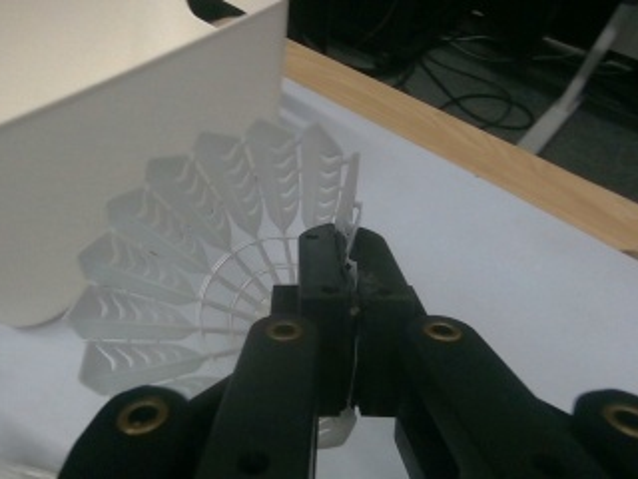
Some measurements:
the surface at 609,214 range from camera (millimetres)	413
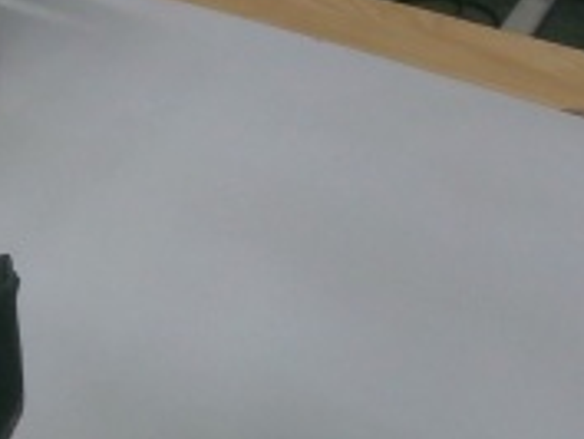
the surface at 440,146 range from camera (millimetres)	351
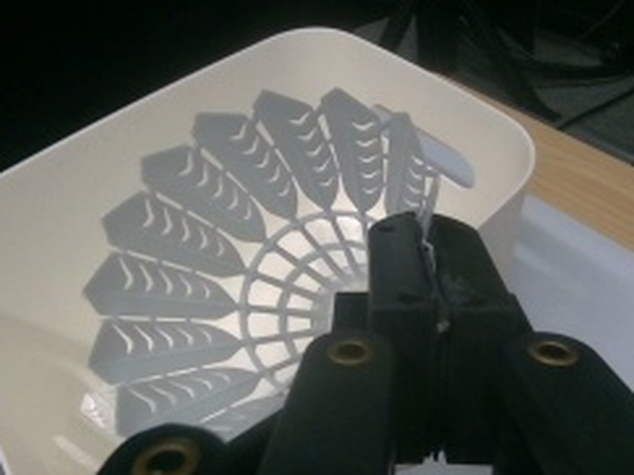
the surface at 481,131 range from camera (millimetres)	271
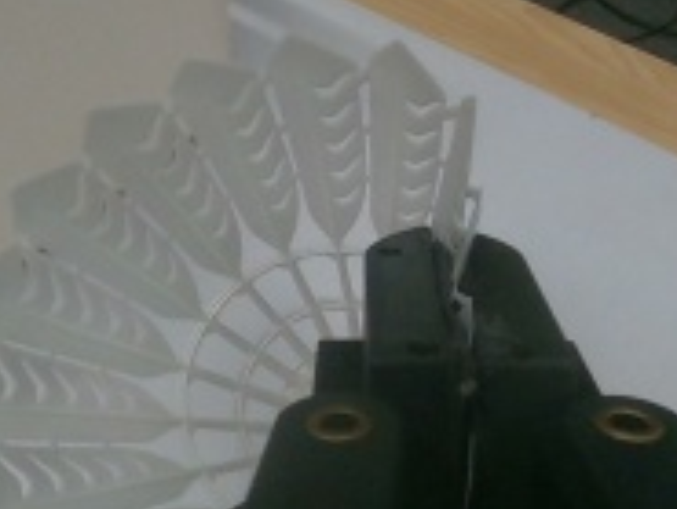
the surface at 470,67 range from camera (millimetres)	417
